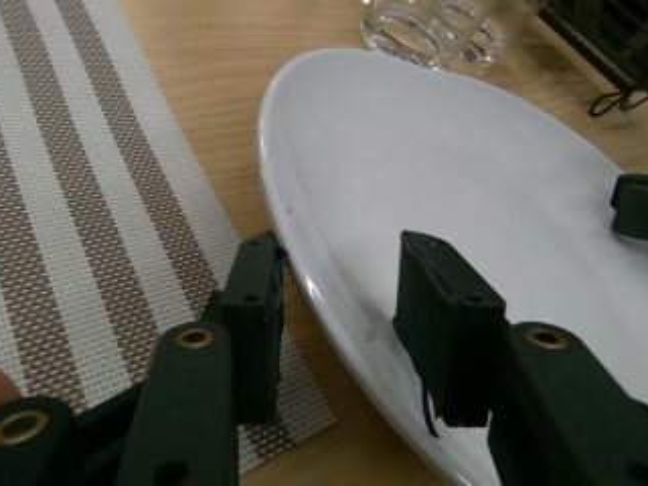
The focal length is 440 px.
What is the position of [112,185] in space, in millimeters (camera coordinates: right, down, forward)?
(-72, -20, 146)

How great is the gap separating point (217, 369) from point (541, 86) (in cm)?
37.4

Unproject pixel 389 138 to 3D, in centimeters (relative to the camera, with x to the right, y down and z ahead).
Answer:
(2.7, -4.3, 18.2)

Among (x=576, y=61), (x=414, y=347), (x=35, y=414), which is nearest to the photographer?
(x=35, y=414)

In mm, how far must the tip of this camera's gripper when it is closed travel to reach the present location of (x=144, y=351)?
59

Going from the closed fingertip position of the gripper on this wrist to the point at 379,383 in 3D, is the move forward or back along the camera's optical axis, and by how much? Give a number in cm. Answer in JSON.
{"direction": "back", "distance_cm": 2.7}

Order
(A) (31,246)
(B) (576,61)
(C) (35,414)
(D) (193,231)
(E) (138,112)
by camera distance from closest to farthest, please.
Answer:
(C) (35,414)
(A) (31,246)
(D) (193,231)
(E) (138,112)
(B) (576,61)

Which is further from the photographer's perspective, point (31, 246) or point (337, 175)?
point (337, 175)

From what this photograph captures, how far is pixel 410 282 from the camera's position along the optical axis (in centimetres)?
9.1

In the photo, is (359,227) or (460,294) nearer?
(460,294)

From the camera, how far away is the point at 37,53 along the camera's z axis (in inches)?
6.53

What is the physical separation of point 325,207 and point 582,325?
12.6cm

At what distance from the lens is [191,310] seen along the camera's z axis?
0.435ft

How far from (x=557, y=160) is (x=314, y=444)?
0.18 meters

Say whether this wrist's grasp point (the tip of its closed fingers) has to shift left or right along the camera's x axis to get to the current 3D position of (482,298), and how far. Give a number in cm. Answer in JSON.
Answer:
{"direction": "right", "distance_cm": 2.2}

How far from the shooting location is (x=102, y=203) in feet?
0.46

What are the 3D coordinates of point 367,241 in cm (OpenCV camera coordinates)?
(1.4, 0.0, 14.4)

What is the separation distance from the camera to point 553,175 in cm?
21.6

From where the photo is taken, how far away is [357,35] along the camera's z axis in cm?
27.9

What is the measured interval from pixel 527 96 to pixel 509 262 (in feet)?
0.65

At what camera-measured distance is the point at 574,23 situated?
0.36 m

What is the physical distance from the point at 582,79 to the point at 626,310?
0.28m

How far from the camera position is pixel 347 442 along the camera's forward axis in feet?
0.43

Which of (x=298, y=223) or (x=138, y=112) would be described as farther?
(x=138, y=112)

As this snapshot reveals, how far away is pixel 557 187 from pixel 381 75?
0.10 meters

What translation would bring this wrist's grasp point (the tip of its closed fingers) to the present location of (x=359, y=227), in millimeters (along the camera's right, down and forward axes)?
(8, -12, 33)

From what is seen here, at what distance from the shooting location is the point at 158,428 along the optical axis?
5.0 centimetres
